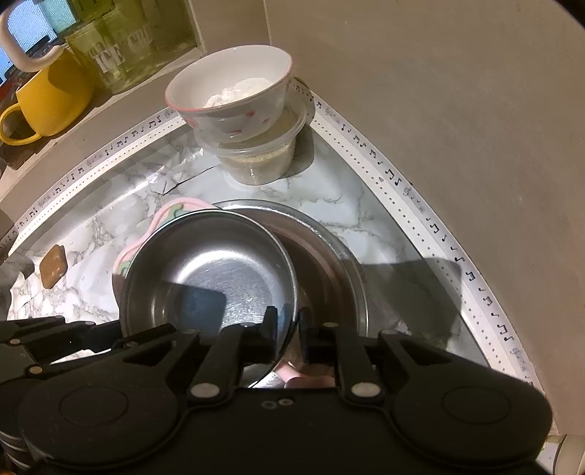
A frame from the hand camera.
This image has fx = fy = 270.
Give the 3D distance separating pixel (421, 301) and pixel (198, 36).
Approx. 352 mm.
How far apart are pixel (482, 187) and pixel (298, 417) in real space, point to point?
Approx. 154 mm.
What is the distance between the camera and pixel (182, 34)?
Approx. 235 mm.
How much distance lies between pixel (182, 34) and pixel (397, 349), point to point?
Approx. 368 mm.
What distance is pixel (164, 40) from the camera at?
Approx. 219 mm.
